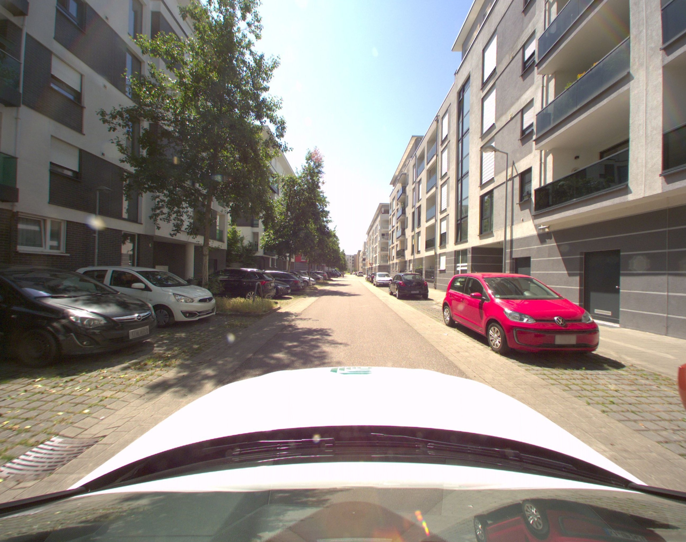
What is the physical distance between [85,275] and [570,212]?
12835mm

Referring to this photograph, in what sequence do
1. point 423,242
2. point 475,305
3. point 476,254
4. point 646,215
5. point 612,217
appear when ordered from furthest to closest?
point 423,242
point 476,254
point 612,217
point 646,215
point 475,305

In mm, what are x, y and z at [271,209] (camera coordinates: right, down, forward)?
(-3251, -2509, 10903)

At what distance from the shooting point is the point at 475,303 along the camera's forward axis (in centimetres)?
554

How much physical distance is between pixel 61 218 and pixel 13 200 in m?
1.75

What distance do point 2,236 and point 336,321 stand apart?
10440 mm

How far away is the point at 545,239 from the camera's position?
32.3 ft

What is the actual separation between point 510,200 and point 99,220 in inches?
713

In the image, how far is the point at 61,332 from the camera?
3820mm

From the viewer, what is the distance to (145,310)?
191 inches

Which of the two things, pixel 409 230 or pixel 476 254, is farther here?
pixel 409 230

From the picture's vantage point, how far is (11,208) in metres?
7.95

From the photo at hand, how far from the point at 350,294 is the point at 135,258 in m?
11.8

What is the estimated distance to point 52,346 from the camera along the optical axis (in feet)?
12.6

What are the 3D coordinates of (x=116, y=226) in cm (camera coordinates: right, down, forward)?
(-1039, -191, 1152)

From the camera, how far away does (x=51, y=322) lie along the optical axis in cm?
382

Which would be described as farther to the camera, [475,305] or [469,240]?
[469,240]

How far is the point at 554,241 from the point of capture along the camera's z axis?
370 inches

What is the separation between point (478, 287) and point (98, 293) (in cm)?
769

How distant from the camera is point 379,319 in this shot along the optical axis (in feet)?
26.5

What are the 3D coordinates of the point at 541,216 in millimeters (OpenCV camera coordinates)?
(7021, -1895, 9293)

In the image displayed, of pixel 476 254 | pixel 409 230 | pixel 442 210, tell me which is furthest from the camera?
pixel 409 230

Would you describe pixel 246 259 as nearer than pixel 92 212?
No
